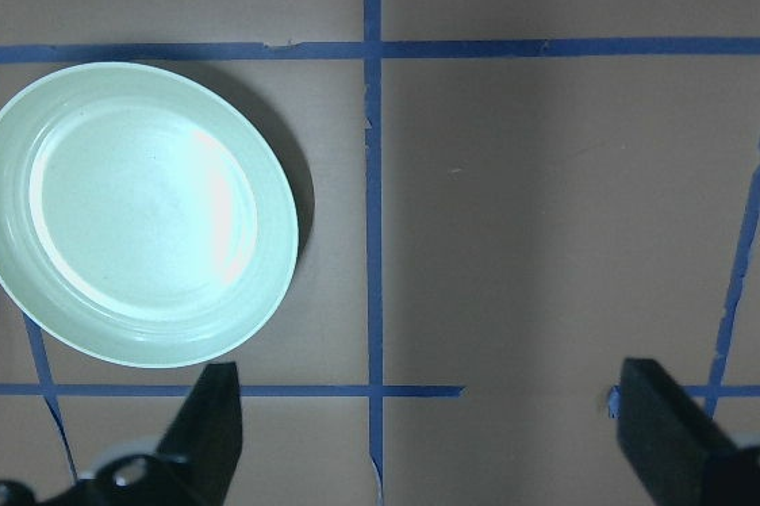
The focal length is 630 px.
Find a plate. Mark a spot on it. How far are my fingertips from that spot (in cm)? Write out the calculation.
Where the fingertips would meet: at (427, 376), depth: about 15.9 cm
Plate: at (135, 211), depth: about 39.9 cm
Forward = object depth - fingertip depth = 39.9 - 15.9 = 24.0 cm
Right of the fingertips: about -16.7 cm
Down from the fingertips: about -4.6 cm
Straight-line distance = sqrt(forward^2 + right^2 + down^2) = sqrt(24.0^2 + (-16.7)^2 + (-4.6)^2) = 29.6 cm
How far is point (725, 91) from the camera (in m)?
0.369
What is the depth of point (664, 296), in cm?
41.8
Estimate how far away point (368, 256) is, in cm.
41.2
